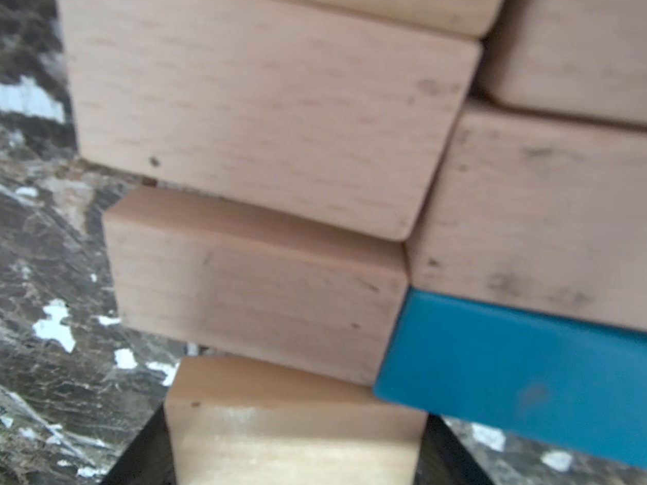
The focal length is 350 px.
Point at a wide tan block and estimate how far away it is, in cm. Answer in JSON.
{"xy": [617, 226], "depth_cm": 5.1}
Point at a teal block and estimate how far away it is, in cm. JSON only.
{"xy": [613, 393], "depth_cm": 6.5}
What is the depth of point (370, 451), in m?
0.08
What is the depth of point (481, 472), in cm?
6.8
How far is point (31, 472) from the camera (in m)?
0.17
